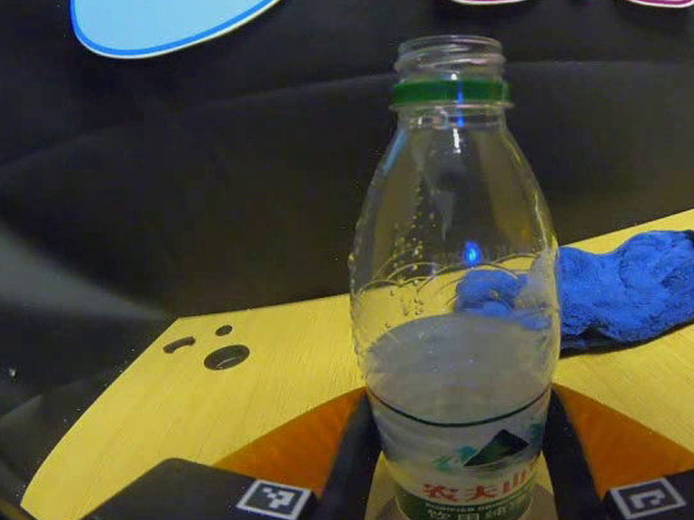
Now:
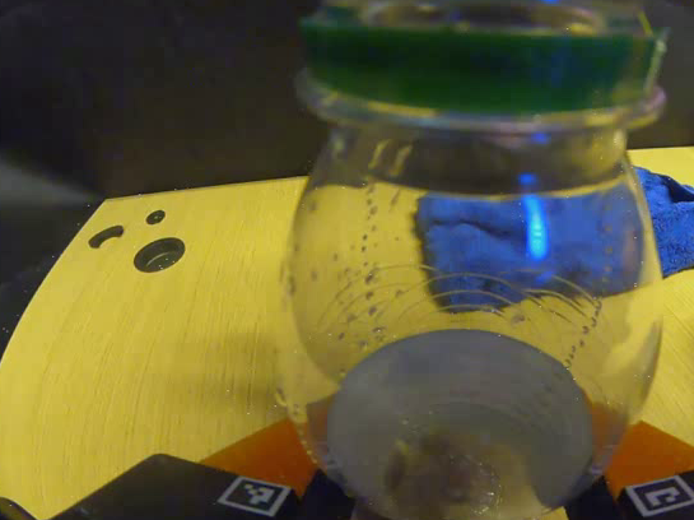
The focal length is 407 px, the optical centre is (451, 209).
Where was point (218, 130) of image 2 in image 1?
[271, 250]
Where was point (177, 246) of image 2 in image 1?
[243, 351]
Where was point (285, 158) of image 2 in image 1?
[333, 277]
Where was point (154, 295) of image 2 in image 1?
[221, 386]
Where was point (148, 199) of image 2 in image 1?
[217, 317]
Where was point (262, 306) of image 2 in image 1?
[316, 392]
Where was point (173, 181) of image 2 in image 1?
[237, 301]
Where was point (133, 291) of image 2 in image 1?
[201, 383]
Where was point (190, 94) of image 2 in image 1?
[243, 220]
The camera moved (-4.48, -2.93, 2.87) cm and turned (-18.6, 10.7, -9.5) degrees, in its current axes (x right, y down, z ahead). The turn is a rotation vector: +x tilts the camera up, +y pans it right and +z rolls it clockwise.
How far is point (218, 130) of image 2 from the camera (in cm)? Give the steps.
Same point in image 1: (271, 250)
Lens distortion: too large to triangulate
Depth ≈ 30.6 cm
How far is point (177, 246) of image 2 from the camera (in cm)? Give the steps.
Same point in image 1: (243, 351)
Lens distortion: too large to triangulate
Depth ≈ 28.8 cm
